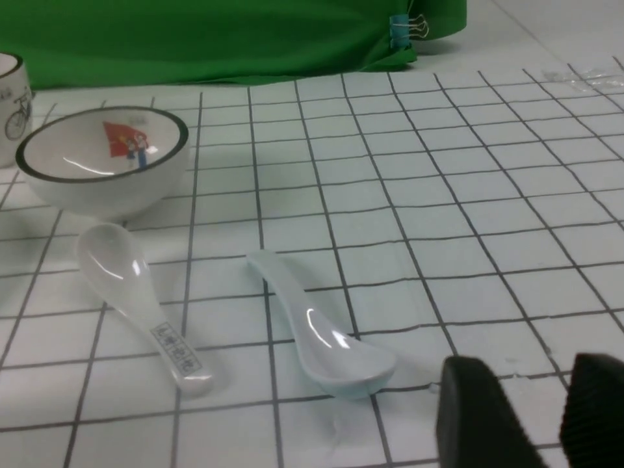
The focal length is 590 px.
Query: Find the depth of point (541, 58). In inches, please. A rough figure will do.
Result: Approximately 26in.
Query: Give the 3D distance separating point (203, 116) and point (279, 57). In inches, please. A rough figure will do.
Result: Approximately 5in.
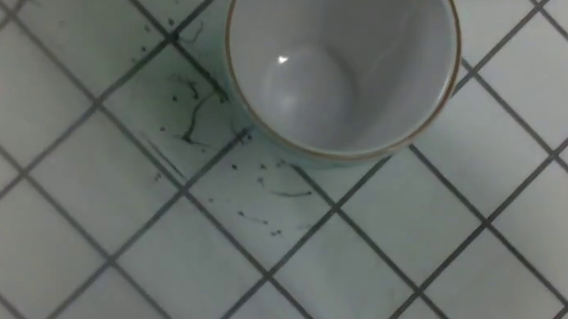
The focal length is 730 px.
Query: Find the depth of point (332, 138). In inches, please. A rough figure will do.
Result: Approximately 12in.
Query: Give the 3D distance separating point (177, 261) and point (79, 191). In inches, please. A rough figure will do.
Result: Approximately 2in.
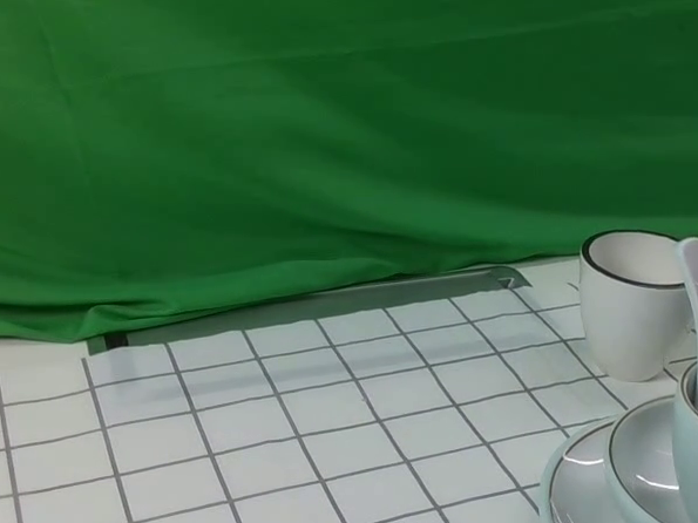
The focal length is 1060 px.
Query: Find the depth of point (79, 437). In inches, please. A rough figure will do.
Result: Approximately 22in.
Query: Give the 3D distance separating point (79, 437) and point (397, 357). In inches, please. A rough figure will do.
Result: Approximately 7in.
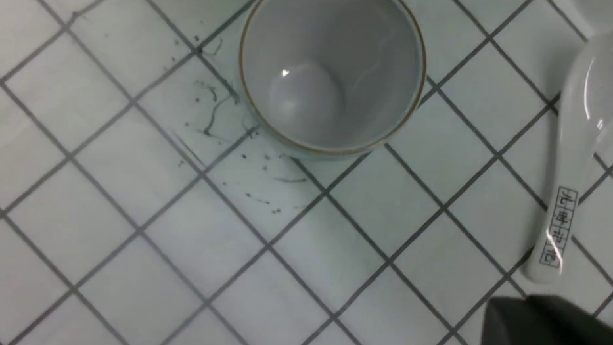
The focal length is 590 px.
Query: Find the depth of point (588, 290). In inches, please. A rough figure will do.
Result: Approximately 12in.
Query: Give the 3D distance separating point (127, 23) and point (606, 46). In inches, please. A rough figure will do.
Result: Approximately 9in.
